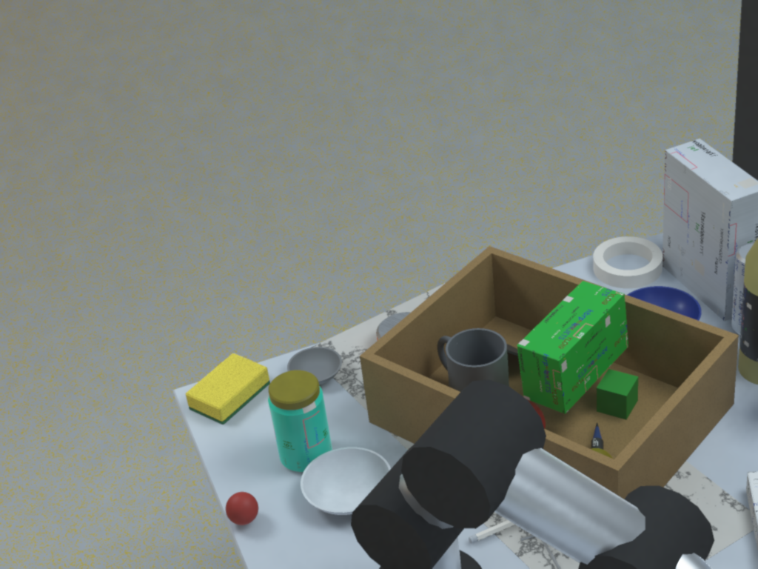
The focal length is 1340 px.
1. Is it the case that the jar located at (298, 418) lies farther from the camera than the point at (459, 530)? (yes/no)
yes
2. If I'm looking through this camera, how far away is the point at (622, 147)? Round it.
3.6 meters
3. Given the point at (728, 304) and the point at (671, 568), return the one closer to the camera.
the point at (671, 568)
